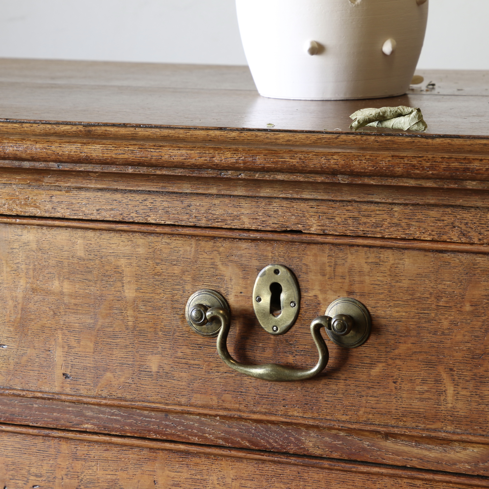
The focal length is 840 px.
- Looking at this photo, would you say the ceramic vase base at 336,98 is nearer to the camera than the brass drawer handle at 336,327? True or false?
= False
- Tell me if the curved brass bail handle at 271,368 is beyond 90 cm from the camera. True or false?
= False
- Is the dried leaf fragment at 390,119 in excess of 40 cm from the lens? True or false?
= True
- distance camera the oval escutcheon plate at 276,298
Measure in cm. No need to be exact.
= 54
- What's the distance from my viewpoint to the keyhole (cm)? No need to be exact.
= 54
